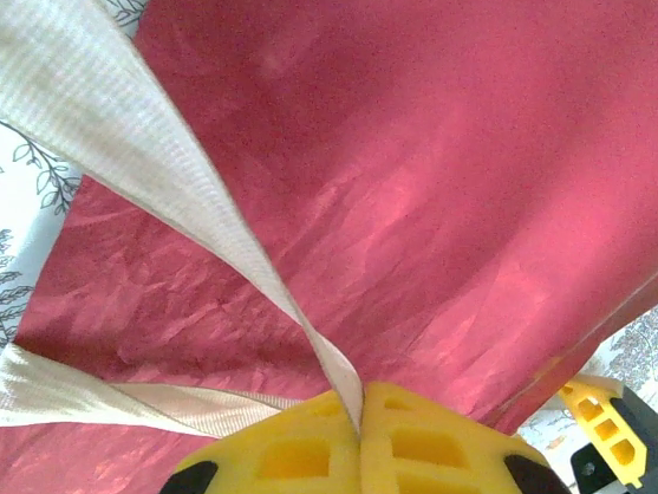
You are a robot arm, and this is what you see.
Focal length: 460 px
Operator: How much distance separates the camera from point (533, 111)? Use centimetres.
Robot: 13.8 cm.
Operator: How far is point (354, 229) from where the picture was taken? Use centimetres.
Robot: Around 13.8 cm.
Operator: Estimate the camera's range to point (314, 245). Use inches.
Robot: About 5.3 in.
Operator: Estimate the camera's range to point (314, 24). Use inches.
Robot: Roughly 4.2 in.
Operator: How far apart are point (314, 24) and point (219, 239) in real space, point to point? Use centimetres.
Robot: ~5.6 cm
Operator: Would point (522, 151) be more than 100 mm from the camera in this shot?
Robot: yes
